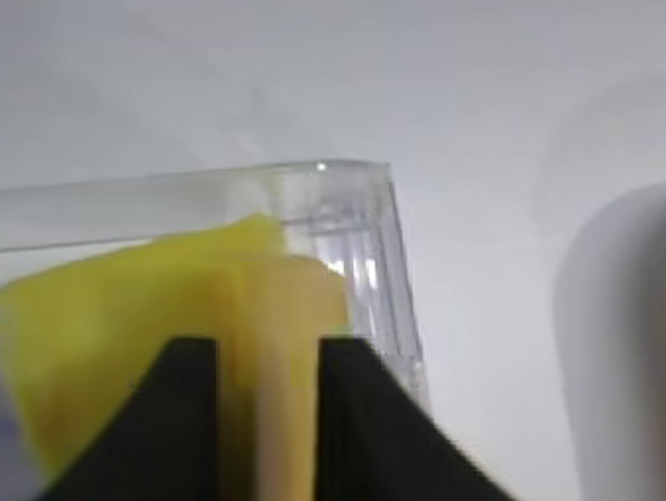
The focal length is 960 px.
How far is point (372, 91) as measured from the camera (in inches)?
8.47

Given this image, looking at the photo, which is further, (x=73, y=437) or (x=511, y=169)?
(x=511, y=169)

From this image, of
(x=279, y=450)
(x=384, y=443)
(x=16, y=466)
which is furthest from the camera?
(x=16, y=466)

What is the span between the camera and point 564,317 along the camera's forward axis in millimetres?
214

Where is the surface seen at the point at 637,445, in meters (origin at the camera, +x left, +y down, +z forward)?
(-0.064, 0.041, 0.213)

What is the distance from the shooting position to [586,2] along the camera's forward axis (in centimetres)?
21.9

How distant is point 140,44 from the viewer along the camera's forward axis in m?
0.213

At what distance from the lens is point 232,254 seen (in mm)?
140

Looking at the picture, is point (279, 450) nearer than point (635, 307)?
Yes

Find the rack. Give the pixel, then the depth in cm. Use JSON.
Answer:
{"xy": [26, 232], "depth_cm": 20.9}

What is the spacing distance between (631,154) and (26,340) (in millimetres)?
143

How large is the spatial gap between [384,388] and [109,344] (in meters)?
0.043

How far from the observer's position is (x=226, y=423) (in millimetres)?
119

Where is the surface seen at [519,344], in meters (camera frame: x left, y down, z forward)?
(-0.040, 0.020, 0.213)

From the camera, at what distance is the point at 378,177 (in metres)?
0.213

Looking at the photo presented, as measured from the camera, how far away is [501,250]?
0.214 m

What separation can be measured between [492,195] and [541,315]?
0.091 ft
